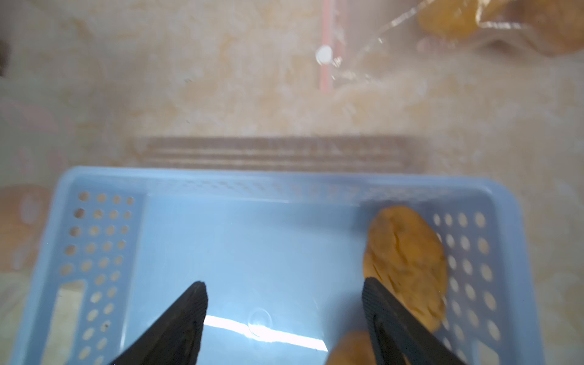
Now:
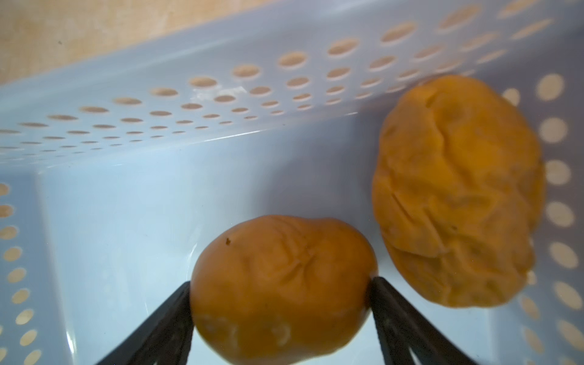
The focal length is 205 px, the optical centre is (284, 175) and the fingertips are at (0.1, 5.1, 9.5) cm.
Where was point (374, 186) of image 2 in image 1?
[363, 256]
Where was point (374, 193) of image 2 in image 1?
[363, 261]
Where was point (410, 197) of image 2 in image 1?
[381, 268]
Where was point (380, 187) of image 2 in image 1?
[366, 259]
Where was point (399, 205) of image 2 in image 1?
[376, 270]
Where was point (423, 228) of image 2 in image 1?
[387, 284]
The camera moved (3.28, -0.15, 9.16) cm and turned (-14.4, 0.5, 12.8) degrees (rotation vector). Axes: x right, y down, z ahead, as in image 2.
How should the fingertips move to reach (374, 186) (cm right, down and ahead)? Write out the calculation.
Match in image 1: (363, 256)
Lens distortion: small
With the camera's turn undone = (363, 256) rotated by (14.4, -0.5, -12.8) degrees = (366, 183)
Parallax in x = 366 - 374 = -8 px, too small to triangulate
Estimated depth ≈ 9.3 cm
Right of the camera = (x - centre x) * depth / focal length = (374 - 284) * 9.3 / 205 = 4.1 cm
Down from the camera = (y - centre y) * depth / focal length = (186 - 175) * 9.3 / 205 = 0.5 cm
From the fingertips = (right, down, depth) - fingertips = (4.1, 0.5, 9.3) - (0.1, 5.1, 9.5) = (4.0, -4.6, -0.2) cm
Between the fingers? no
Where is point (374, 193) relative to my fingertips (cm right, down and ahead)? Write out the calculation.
Match in image 1: (363, 261)
Lens distortion: small
With the camera's turn undone = (363, 261) rotated by (14.4, -0.5, -12.8) degrees = (367, 188)
Parallax in x = 367 - 374 = -7 px, too small to triangulate
Estimated depth ≈ 9.2 cm
Right of the camera = (x - centre x) * depth / focal length = (374 - 284) * 9.2 / 205 = 4.0 cm
Down from the camera = (y - centre y) * depth / focal length = (193 - 175) * 9.2 / 205 = 0.8 cm
From the fingertips = (right, down, depth) - fingertips = (4.0, 0.8, 9.2) - (0.1, 5.1, 9.5) = (3.9, -4.3, -0.3) cm
Between the fingers? no
